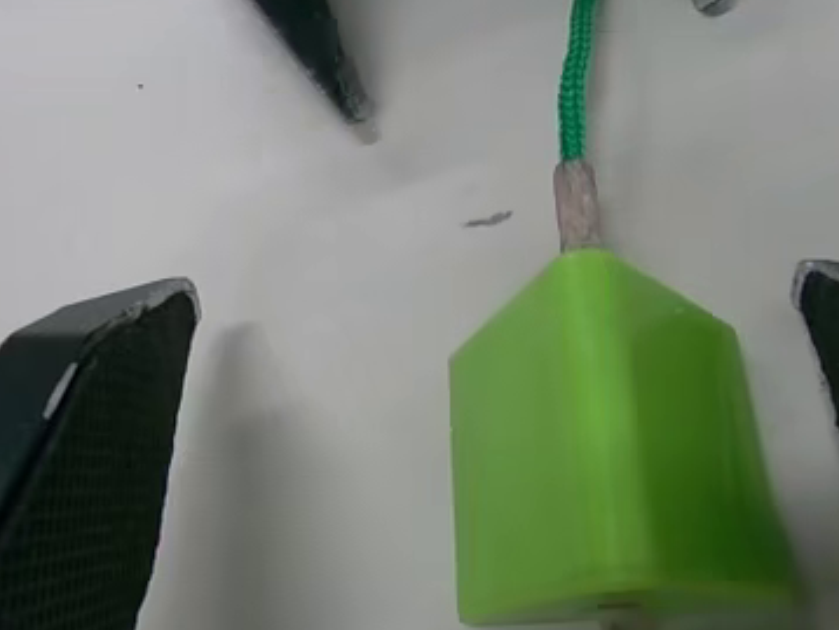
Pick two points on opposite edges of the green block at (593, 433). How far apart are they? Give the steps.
Physical size ≈ 3.1 cm
Edge pixels: (452, 445), (754, 420)
Size in pixels = √((754 - 452)² + (445 - 420)²) = 303 px
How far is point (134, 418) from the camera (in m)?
0.082
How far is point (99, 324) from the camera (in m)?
0.078
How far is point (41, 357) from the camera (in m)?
0.072
